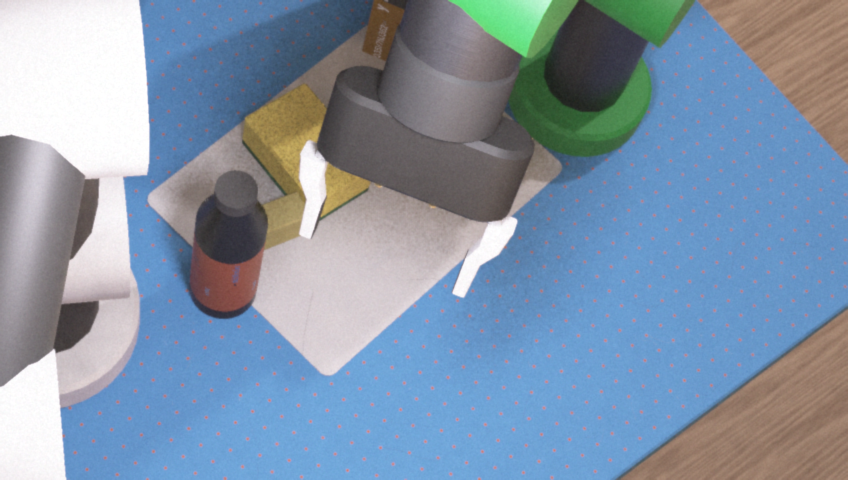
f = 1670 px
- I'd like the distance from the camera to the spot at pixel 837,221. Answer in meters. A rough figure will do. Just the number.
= 1.4
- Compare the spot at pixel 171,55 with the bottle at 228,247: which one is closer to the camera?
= bottle at 228,247
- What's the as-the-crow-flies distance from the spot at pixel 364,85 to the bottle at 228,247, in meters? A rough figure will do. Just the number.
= 0.3
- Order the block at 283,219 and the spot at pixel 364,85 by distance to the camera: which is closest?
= spot at pixel 364,85
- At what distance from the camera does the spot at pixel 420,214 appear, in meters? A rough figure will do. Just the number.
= 1.4
